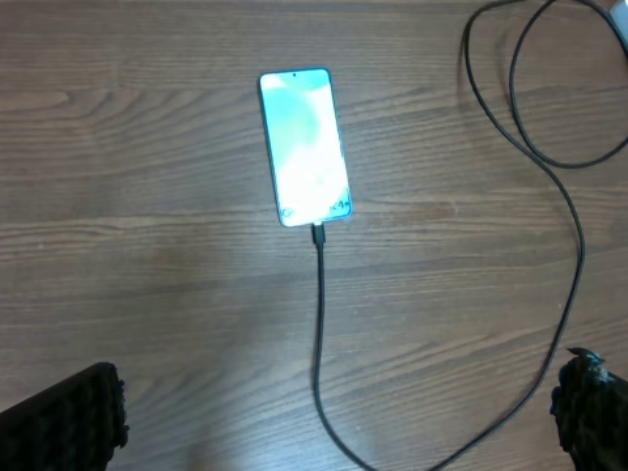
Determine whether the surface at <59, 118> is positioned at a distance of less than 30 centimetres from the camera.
no
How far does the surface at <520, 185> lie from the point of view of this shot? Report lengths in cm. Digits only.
48.7
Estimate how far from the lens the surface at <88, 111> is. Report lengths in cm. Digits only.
41.6
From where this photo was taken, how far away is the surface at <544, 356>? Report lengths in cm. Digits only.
49.1
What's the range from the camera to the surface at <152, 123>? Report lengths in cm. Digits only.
42.5
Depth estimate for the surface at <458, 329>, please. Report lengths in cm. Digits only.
47.4
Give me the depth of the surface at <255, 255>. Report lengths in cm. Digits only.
43.9
